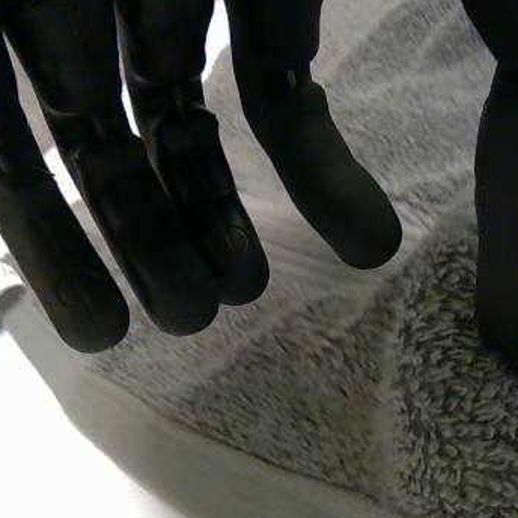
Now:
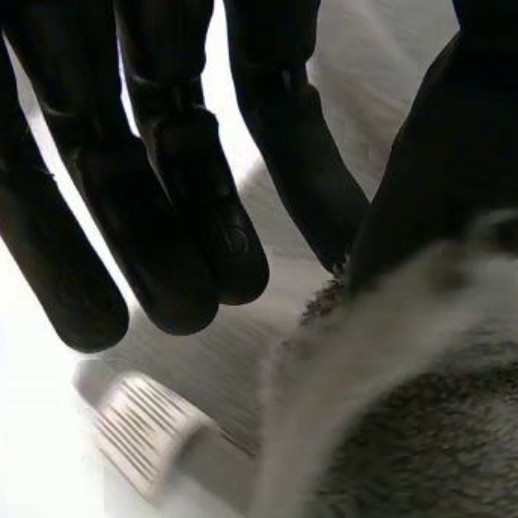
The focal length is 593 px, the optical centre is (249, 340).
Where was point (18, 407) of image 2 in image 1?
out of view
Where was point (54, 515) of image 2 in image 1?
out of view
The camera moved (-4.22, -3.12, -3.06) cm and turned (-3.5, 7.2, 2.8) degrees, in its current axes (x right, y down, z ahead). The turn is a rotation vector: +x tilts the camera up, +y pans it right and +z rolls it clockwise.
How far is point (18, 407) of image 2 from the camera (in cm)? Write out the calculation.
Same point in image 1: out of view, so can't triangulate
Depth by eye ≈ 30.6 cm
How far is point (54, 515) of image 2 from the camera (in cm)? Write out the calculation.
Same point in image 1: out of view, so can't triangulate
Depth by eye ≈ 24.7 cm
